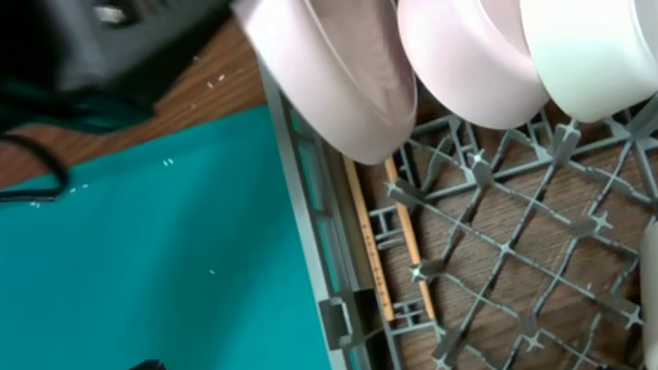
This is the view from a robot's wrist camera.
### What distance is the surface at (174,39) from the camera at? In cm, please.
The distance from the camera to the surface at (174,39) is 17.2 centimetres.

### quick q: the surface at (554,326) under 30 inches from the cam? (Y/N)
Y

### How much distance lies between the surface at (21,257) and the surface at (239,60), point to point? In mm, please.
From the surface at (21,257) to the surface at (239,60) it is 296 millimetres.

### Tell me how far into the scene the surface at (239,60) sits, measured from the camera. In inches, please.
Measured from the camera, the surface at (239,60) is 17.7 inches away.

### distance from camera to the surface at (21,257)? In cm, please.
The estimated depth of the surface at (21,257) from the camera is 50.7 centimetres.

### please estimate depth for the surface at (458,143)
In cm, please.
The surface at (458,143) appears at a camera distance of 34.8 centimetres.

